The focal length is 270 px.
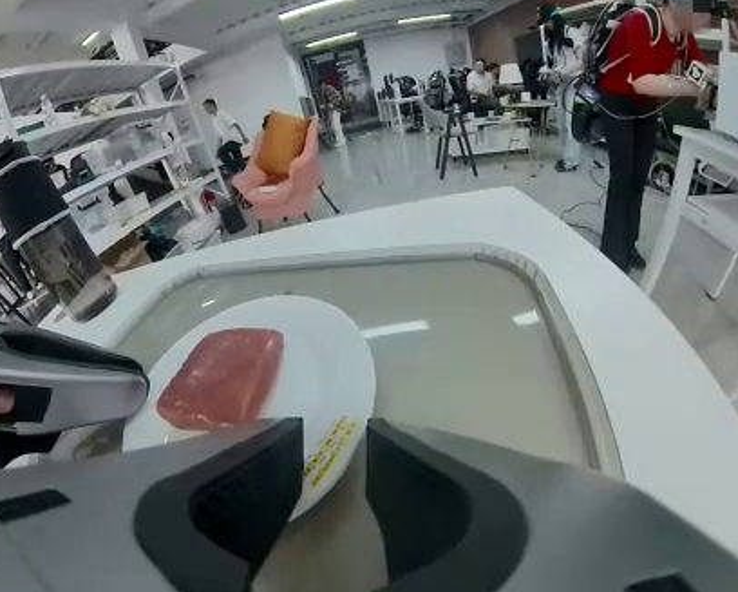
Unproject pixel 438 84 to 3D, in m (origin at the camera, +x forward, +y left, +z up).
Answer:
(4.531, -1.479, 4.113)

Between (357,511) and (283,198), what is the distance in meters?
2.01

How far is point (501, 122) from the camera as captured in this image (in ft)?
8.89

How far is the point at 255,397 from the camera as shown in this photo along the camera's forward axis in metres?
0.12

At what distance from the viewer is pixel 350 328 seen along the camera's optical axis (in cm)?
14.3

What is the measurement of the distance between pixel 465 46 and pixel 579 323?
644.5 cm

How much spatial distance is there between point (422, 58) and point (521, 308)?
6.19 metres

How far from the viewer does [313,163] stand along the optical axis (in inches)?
76.00

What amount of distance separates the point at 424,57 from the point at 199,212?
4.98 meters

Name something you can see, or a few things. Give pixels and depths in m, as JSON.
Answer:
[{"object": "meat", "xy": [223, 379], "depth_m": 0.127}]

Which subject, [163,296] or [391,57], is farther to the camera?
[391,57]

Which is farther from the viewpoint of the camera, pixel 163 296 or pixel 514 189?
pixel 514 189

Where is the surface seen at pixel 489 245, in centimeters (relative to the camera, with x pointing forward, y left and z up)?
(22.1, -10.1, 4.2)

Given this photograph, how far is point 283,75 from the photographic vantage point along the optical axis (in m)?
3.96

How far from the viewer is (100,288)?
0.26m

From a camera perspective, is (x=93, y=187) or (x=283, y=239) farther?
(x=93, y=187)

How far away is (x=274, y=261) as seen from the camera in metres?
0.26

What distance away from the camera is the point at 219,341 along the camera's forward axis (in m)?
0.14
